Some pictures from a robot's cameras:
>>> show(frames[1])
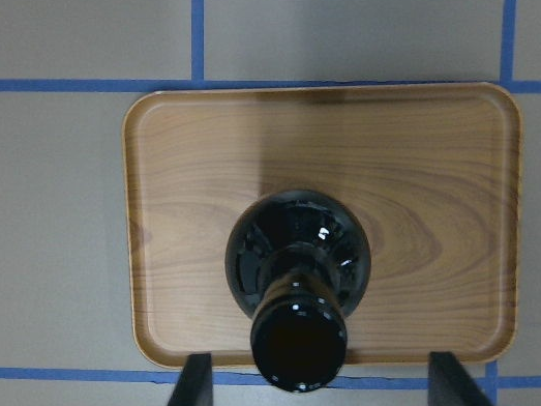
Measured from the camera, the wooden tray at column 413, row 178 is 14.9 in away.
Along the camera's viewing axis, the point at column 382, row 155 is 14.9 in out.
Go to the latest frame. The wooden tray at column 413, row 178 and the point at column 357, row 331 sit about 5.2 in from each other.
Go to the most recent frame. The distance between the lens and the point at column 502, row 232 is 14.9 in.
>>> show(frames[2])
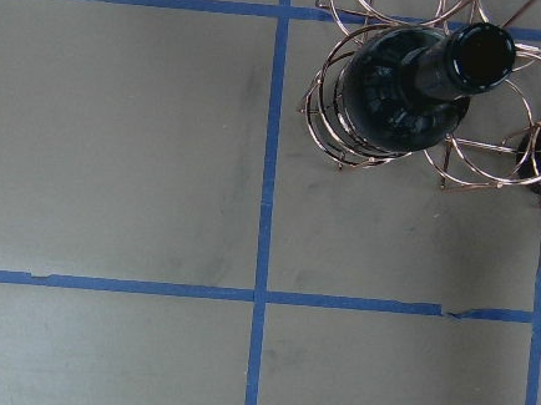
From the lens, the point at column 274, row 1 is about 19.0 in away.
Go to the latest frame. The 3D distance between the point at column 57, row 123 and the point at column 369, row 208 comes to 10.5 in.
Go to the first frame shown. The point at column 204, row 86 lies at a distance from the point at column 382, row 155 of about 6.0 in.
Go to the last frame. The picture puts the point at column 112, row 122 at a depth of 18.6 in.
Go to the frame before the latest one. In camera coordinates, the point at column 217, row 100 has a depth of 14.9 in.
